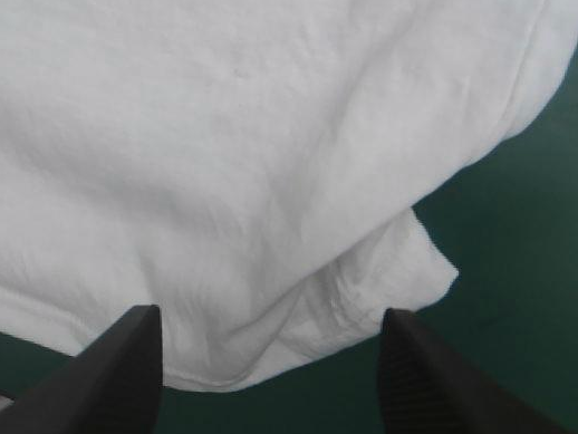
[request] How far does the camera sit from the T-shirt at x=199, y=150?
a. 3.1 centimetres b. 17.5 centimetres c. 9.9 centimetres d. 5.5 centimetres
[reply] b
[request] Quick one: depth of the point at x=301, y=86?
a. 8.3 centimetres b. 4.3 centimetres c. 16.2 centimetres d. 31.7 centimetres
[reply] c
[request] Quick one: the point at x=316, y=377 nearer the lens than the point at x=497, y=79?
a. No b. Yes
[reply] a
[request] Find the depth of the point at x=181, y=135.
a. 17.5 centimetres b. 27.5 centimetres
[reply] a
